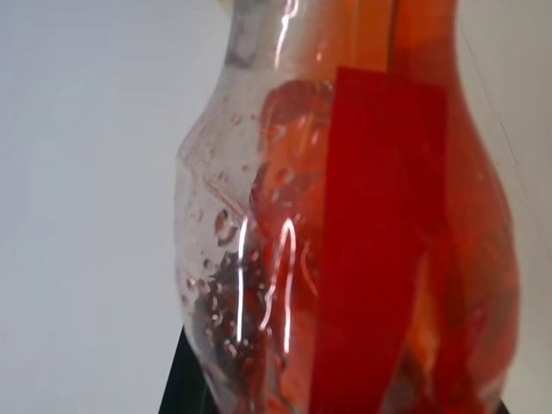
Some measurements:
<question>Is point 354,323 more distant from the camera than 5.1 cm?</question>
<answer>yep</answer>
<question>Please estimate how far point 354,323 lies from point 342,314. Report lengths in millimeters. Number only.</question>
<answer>12</answer>
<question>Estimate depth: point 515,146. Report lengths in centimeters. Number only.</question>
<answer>24.9</answer>
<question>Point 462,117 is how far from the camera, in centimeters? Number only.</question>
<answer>21.2</answer>
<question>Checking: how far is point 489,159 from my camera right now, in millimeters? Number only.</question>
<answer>214</answer>
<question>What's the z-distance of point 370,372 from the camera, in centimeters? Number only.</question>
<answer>6.4</answer>
